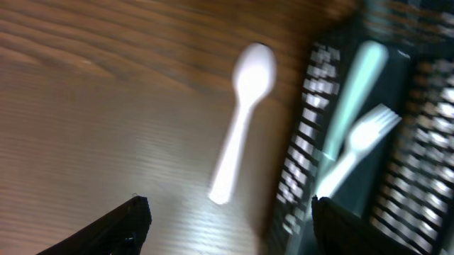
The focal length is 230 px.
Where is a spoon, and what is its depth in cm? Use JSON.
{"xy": [254, 71], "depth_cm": 21.3}
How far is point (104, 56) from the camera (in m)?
0.200
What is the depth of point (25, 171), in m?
0.213
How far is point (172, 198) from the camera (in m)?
0.235
